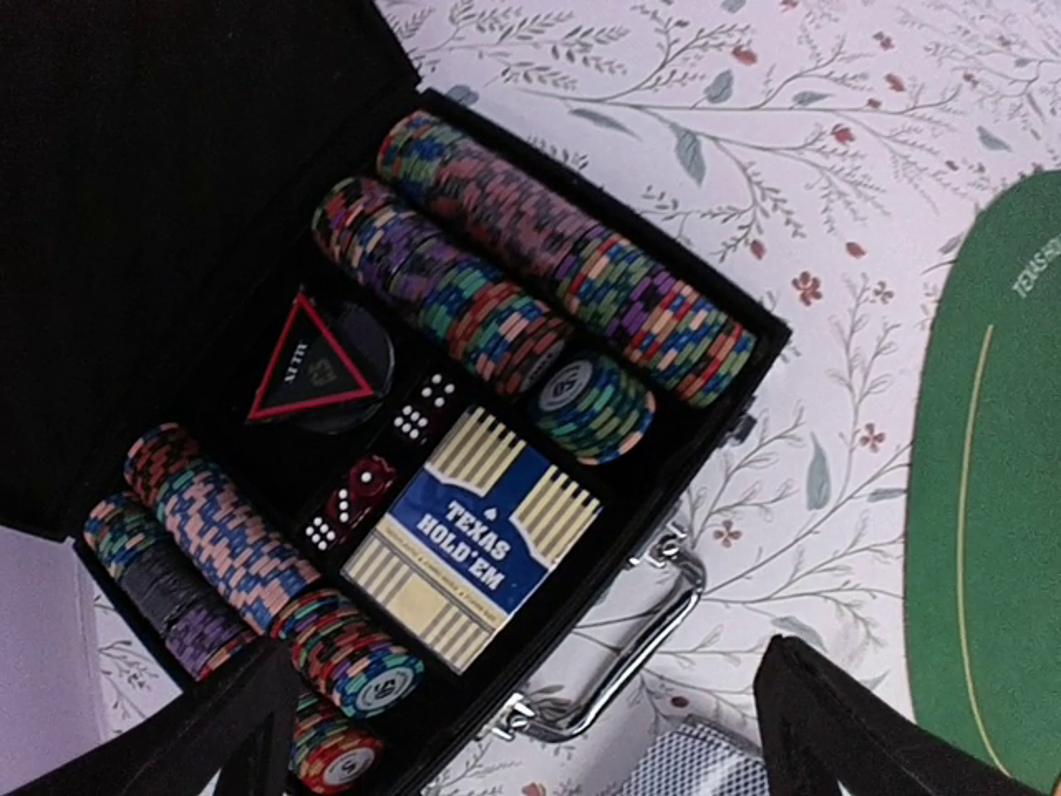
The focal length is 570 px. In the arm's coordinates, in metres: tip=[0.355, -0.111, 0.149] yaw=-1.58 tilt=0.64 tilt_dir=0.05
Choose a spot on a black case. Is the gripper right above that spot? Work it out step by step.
Black case: pixel (186, 131)
Going straight down, the gripper lands at: (542, 584)
Error right in the picture ≈ -0.141 m
Error up in the picture ≈ 0.172 m
Picture right, in the arm's axes = (cos(yaw), sin(yaw)) = (cos(-1.58), sin(-1.58)) = (-0.009, -1.000)
Picture up, in the arm's axes = (-sin(yaw), cos(yaw)) = (1.000, -0.009)
Move = error right × picture right + error up × picture up = -0.141 × (-0.009, -1.000) + 0.172 × (1.000, -0.009) = (0.173, 0.139) m
New position = tip + move = (0.355, -0.111) + (0.173, 0.139) = (0.528, 0.028) m
Length of the move = √(0.173² + 0.139²) = 0.222 m
Lined up (within 0.02 m)? 0.222 ≥ 0.02, so no
